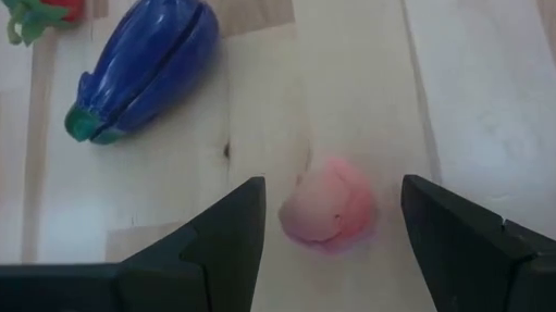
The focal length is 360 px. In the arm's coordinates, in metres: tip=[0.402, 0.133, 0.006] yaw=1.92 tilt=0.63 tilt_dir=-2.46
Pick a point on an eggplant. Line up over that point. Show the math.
Eggplant: pixel (150, 60)
Going straight down, the gripper lands at: (339, 189)
Gap right in the image ≈ -0.065 m
Gap up in the image ≈ 0.046 m
Image right, in the arm's axes = (cos(yaw), sin(yaw)) = (cos(1.92), sin(1.92)) = (-0.342, 0.940)
Image up, in the arm's axes = (-sin(yaw), cos(yaw)) = (-0.940, -0.342)
Move = gap right × image right + gap up × image up = -0.065 × (-0.342, 0.940) + 0.046 × (-0.940, -0.342) = (-0.021, -0.077) m
Target = tip + move = (0.402, 0.133) + (-0.021, -0.077) = (0.381, 0.056) m
Length of the move = √((-0.021)² + (-0.077)²) = 0.080 m
Lined up already (within 0.02 m)? 0.080 ≥ 0.02, so no
